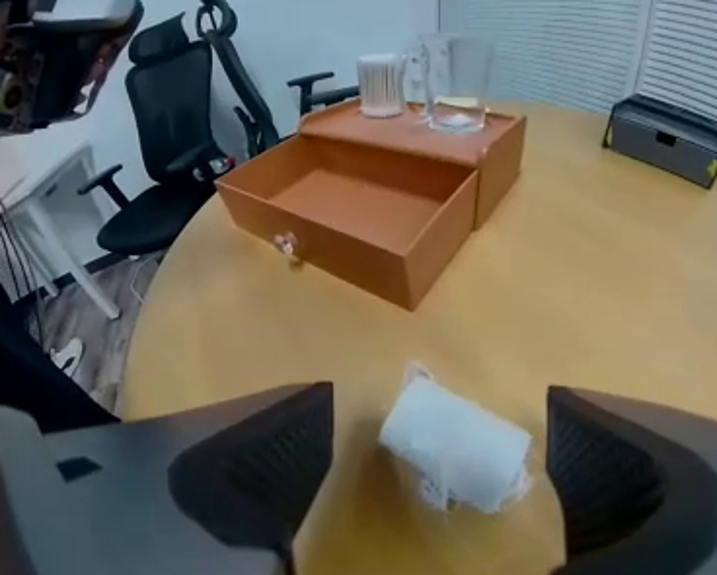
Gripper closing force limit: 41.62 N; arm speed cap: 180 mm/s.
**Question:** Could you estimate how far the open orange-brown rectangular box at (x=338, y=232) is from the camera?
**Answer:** The depth of the open orange-brown rectangular box at (x=338, y=232) is 20 cm.

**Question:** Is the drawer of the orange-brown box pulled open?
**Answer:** Yes, the drawer is pulled open.

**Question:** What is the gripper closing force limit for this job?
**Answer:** 41.62 N

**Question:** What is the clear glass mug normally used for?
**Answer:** Holding drinks

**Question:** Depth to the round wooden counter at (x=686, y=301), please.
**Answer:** The depth of the round wooden counter at (x=686, y=301) is 15 cm.

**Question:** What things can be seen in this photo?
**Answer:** A round table holds a white bundle, an orange-brown box with an open drawer, a container of cotton swabs, a clear glass mug and a dark grey box, with black office chairs behind it.

